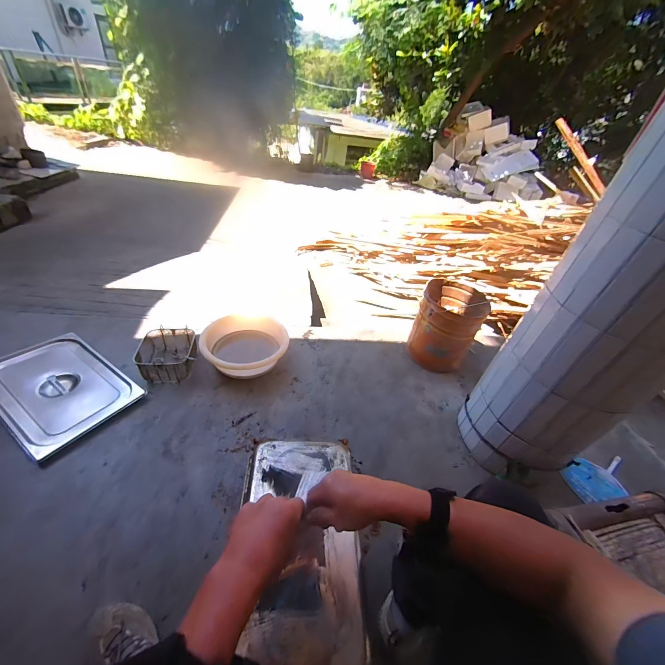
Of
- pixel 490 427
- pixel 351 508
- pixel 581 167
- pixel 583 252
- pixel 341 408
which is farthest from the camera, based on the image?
pixel 581 167

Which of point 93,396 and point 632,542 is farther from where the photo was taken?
point 93,396

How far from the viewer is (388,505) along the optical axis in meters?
0.395

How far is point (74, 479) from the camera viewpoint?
1.006m

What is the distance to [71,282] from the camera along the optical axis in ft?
7.150

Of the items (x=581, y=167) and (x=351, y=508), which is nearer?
(x=351, y=508)

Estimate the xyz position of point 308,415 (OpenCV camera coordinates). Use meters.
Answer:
(-0.096, 0.330, 1.193)

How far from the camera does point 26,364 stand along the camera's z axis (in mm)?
1390

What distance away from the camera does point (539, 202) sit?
2.311 m

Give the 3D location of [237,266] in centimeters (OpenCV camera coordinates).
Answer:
(-88.4, -61.5, 277.1)

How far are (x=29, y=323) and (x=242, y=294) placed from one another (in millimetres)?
1133

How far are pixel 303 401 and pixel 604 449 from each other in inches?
43.25

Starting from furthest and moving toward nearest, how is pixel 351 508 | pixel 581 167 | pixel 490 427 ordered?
pixel 581 167 → pixel 490 427 → pixel 351 508

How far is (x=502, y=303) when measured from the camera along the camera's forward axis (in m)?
2.112

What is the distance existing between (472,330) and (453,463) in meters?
0.556

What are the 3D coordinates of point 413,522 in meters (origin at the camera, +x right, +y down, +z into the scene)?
(0.103, 0.240, 0.379)

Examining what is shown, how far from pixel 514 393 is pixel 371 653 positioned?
2.300ft

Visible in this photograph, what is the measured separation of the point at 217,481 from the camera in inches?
38.58

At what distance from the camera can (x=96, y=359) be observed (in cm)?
139.4

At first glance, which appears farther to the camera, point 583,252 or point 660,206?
point 583,252

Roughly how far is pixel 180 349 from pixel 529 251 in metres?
2.389

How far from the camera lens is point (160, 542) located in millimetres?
857

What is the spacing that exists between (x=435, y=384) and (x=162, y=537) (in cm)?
112.2
